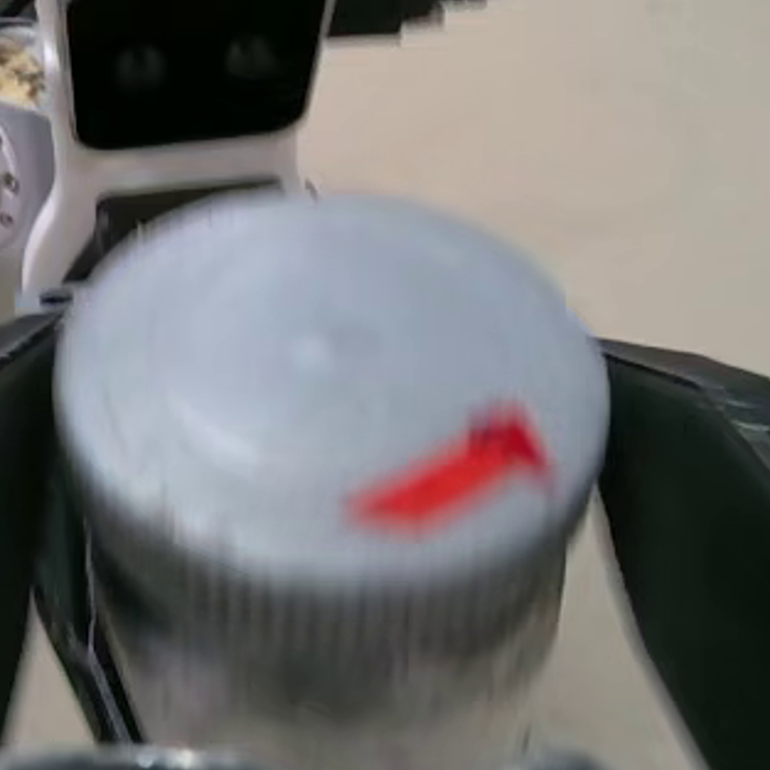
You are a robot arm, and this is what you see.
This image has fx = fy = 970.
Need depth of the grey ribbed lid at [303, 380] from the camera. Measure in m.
0.081
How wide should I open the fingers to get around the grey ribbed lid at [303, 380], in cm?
4.6
